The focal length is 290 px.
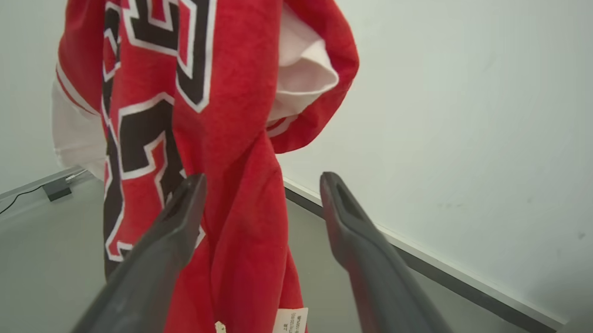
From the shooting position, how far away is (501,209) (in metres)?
0.528

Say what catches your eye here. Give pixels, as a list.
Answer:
- jersey [226,88]

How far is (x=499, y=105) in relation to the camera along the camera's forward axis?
18.56 inches

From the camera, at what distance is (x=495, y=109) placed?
1.564 feet

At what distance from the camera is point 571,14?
1.252 ft

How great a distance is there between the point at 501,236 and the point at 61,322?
0.824 metres

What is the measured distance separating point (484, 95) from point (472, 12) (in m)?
0.130

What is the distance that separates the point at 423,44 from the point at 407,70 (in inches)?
1.91

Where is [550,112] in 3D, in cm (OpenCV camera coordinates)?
(37.7, -8.0, 43.6)

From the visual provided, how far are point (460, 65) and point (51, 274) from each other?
0.905 m

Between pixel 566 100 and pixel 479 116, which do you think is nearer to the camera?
pixel 566 100

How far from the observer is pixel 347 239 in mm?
84

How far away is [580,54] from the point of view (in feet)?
1.285

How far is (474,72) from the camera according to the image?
475 millimetres

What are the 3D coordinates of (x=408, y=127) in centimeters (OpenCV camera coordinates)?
(21.9, -7.6, 57.3)

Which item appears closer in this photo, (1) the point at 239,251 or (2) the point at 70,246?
(1) the point at 239,251

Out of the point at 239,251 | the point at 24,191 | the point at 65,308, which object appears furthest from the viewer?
the point at 24,191

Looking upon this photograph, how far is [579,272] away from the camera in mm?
484
